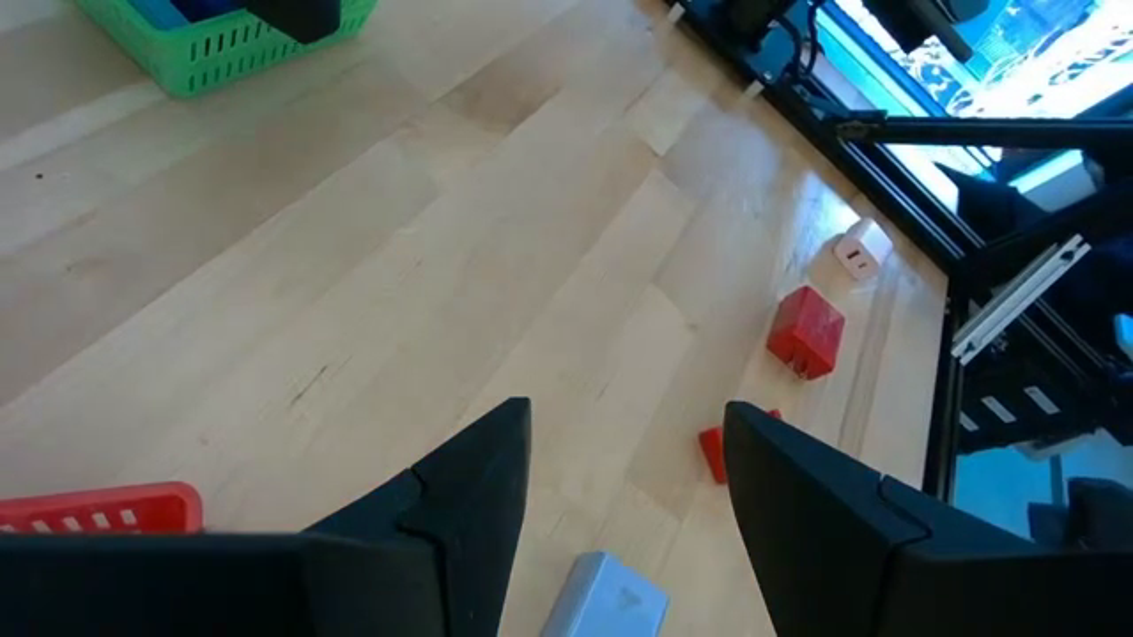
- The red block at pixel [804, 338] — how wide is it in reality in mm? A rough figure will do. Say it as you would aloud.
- fifty-six millimetres
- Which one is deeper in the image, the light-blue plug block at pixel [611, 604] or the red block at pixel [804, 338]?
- the red block
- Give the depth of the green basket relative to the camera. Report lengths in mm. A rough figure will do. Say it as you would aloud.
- two hundred seventy-two millimetres
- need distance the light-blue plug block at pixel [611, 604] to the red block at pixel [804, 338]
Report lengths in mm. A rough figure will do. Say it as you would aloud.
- two hundred forty millimetres
